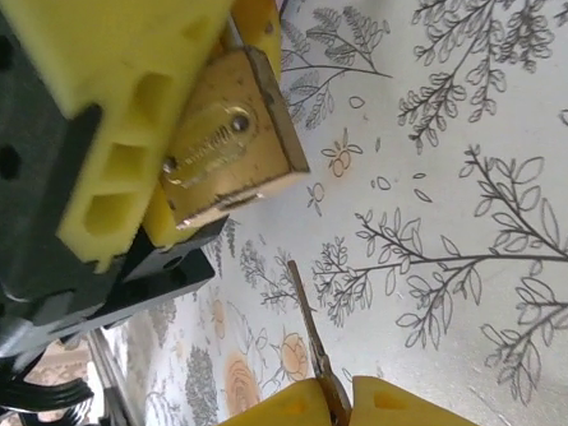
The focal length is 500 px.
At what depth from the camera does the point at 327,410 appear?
0.077 metres

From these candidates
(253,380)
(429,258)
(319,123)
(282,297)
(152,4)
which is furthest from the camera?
(253,380)

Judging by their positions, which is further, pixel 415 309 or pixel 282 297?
pixel 282 297

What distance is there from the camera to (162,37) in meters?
0.083

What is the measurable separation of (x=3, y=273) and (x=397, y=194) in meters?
0.080

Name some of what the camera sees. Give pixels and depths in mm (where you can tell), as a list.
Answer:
- key (308,322)
- table (555,167): 78 mm

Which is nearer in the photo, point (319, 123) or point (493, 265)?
point (493, 265)

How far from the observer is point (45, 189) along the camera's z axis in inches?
3.26

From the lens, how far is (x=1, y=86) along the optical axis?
0.084m

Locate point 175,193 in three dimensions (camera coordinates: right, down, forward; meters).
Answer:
(-0.021, -0.004, 0.102)

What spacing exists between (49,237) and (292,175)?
0.044m

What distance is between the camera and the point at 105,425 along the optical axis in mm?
505

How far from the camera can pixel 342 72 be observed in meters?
0.133

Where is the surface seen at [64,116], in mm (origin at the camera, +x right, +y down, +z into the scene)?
(-33, -15, 79)

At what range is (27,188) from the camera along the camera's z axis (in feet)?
0.277

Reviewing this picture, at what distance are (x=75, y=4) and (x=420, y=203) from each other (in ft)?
0.245

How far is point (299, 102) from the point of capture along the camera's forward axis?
0.155m

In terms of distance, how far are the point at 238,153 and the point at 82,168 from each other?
2.7cm
